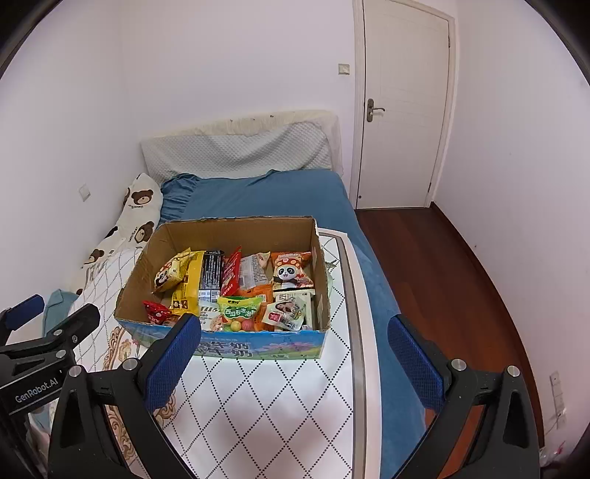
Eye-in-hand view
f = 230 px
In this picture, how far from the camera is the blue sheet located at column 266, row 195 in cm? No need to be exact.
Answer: Approx. 139cm
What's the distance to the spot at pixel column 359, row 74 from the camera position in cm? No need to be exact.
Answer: Approx. 108cm
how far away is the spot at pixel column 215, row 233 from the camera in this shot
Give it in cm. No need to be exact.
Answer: Approx. 48cm
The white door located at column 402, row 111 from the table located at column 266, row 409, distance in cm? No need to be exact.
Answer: Approx. 174cm
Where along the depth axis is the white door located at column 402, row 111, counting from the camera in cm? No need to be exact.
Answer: Approx. 125cm
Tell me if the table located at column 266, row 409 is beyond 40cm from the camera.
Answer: No
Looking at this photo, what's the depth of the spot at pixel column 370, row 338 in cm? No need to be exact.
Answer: Approx. 36cm
